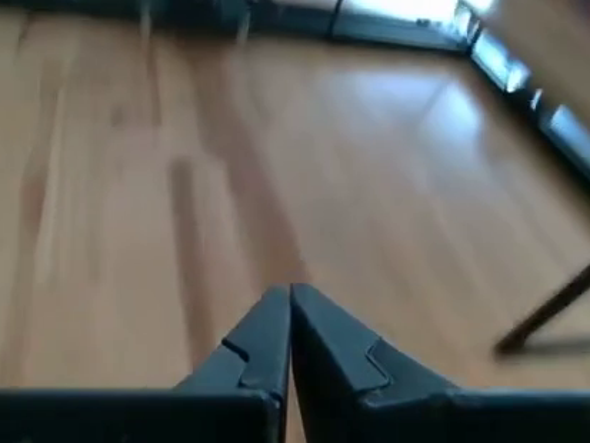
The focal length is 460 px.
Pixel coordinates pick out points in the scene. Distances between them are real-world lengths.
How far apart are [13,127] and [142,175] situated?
4.30 inches

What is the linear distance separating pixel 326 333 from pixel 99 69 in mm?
423

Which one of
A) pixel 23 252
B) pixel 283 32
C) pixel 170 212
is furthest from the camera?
pixel 283 32

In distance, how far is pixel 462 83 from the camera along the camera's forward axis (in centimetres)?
59.2

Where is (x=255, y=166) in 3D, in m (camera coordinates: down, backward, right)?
(-0.046, -0.384, -0.034)

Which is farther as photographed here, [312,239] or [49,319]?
[312,239]

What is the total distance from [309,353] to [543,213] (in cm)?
43.1

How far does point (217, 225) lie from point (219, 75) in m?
0.202

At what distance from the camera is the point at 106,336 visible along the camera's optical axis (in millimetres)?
253

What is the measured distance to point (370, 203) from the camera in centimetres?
39.3

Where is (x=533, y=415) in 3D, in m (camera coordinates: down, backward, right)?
(0.015, -0.037, 0.018)

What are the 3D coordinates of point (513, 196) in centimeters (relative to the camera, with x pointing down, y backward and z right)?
(-2.3, -45.3, 20.2)

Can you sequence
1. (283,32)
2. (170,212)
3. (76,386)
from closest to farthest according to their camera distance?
(76,386) < (170,212) < (283,32)

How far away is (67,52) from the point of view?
1.388ft

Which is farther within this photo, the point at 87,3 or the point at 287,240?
the point at 87,3

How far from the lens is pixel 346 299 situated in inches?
12.55

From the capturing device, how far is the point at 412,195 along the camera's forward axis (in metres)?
0.415

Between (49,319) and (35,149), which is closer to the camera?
(49,319)

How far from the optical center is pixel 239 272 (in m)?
0.309

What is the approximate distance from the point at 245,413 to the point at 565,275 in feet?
1.393

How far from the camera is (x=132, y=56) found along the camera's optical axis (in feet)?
1.461

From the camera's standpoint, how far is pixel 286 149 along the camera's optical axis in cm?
41.2

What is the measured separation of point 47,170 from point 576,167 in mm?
504
